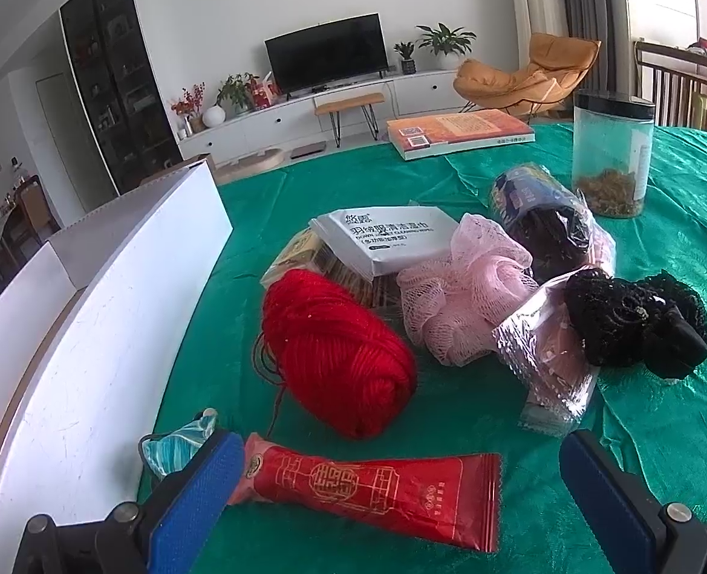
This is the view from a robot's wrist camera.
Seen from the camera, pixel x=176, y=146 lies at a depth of 278.5 cm.
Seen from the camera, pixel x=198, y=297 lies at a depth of 34.9 cm.
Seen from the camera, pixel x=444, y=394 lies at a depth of 19.9 cm.
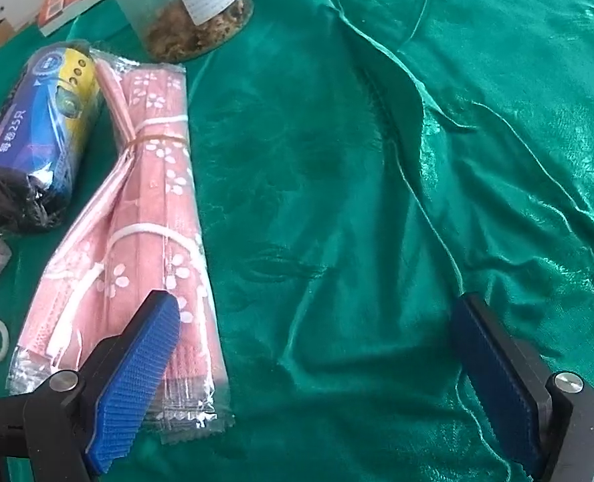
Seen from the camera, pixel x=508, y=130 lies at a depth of 14.4 cm.
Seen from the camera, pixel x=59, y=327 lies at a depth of 11.7 cm.
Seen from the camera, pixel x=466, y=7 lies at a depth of 19.1 cm.
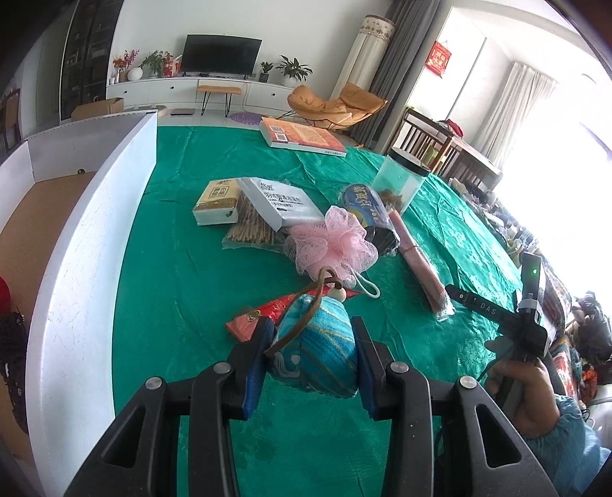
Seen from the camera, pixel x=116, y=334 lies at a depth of 15.1 cm.
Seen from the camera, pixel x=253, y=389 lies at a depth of 7.4 cm.
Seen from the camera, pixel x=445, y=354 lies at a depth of 25.1 cm.
